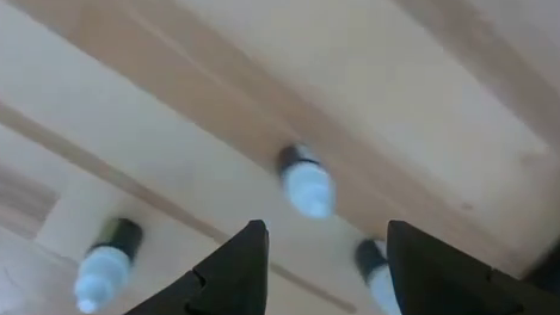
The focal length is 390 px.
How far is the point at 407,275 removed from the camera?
8.9 cm

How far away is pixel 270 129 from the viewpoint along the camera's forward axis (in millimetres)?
170

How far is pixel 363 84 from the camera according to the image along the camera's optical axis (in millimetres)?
167

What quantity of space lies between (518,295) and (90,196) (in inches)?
6.45

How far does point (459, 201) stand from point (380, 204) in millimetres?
42

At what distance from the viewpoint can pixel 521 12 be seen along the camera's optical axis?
16.4cm

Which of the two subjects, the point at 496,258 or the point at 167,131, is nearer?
the point at 167,131

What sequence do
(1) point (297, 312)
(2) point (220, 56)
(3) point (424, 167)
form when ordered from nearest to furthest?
1. (2) point (220, 56)
2. (3) point (424, 167)
3. (1) point (297, 312)

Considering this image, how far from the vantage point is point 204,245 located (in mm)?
185

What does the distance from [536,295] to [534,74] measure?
0.148m

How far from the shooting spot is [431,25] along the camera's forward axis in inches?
6.38

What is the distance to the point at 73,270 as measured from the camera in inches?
7.15

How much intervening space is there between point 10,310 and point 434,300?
0.199 metres

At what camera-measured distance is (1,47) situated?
14.8 cm

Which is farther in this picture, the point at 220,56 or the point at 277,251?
the point at 277,251

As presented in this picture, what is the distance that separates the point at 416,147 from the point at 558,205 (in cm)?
9.3

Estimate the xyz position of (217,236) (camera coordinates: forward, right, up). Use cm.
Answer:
(18.4, -2.9, -3.8)

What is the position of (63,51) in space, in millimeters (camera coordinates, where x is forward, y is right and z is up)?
(150, -83, 40)

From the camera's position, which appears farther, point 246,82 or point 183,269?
point 183,269

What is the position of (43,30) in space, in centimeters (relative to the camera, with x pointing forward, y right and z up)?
(14.7, -8.8, 4.8)

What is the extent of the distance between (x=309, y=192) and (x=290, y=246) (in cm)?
5.6

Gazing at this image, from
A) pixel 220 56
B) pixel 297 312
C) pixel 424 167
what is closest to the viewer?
pixel 220 56

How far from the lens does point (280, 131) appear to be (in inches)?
6.70
